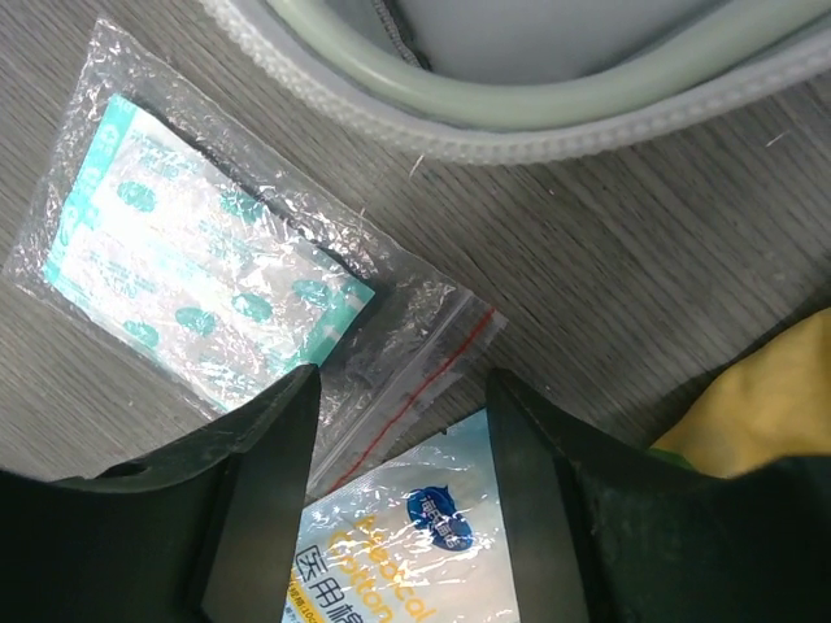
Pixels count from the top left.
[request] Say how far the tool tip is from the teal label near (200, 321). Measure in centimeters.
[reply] 6.4
